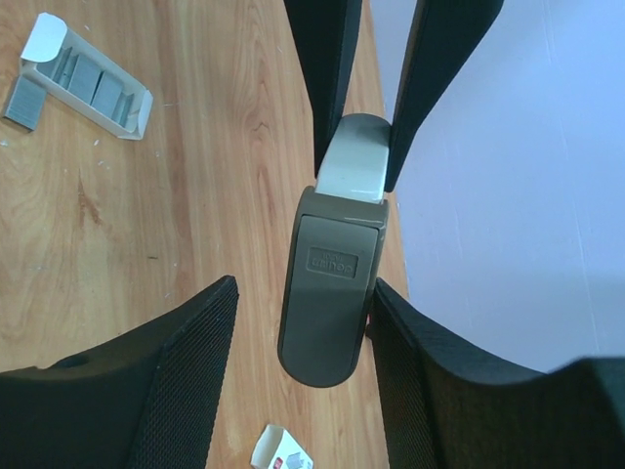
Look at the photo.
- How far back from the lens is point 169,259?
a) 484 mm
b) 257 mm
- b)
- If I'm looking through this camera, how far away is point 78,25?
a) 110 mm
b) 225 mm
c) 157 mm
- b)
- Tell me the distance from the camera to point 327,169.
a) 137 mm
b) 279 mm
c) 569 mm
- a)
